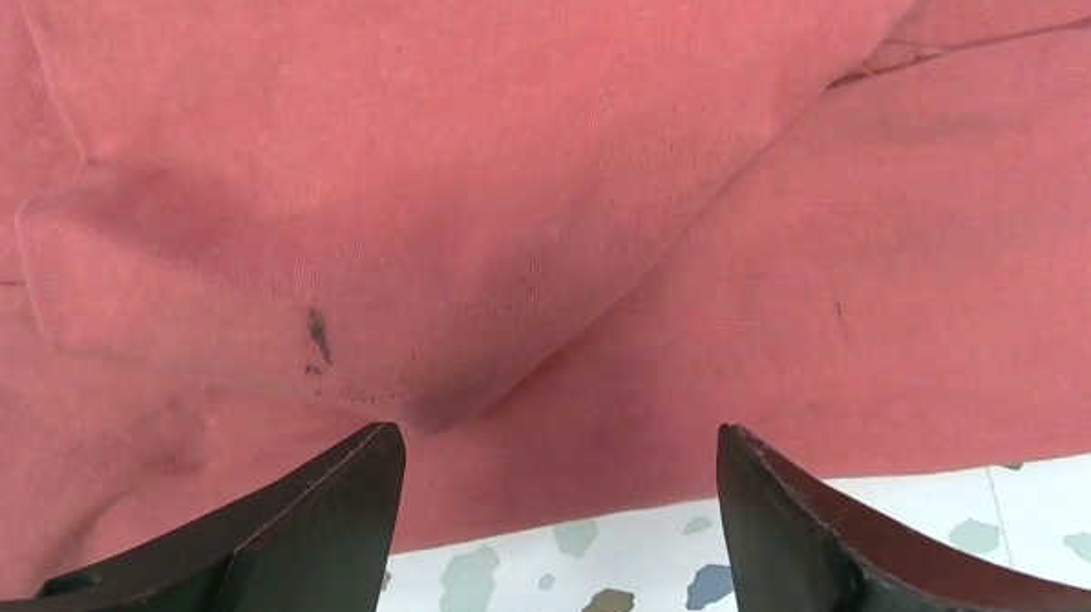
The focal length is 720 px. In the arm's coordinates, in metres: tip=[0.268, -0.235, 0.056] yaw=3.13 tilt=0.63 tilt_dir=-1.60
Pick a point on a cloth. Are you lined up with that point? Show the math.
Cloth: at (558, 174)
Where the gripper would land if lowered straight down: (561, 381)
Offset right in the picture ≈ -0.001 m
Offset up in the picture ≈ 0.053 m
Picture right, in the arm's axes = (cos(yaw), sin(yaw)) = (cos(3.13), sin(3.13)) = (-1.000, 0.012)
Picture up, in the arm's axes = (-sin(yaw), cos(yaw)) = (-0.012, -1.000)
Move = offset right × picture right + offset up × picture up = -0.001 × (-1.000, 0.012) + 0.053 × (-0.012, -1.000) = (0.000, -0.053) m
Target = tip + move = (0.268, -0.235) + (0.000, -0.053) = (0.268, -0.288) m
Length of the move = √(0.000² + (-0.053)²) = 0.053 m
Lined up (within 0.02 m)? 0.053 ≥ 0.02, so no
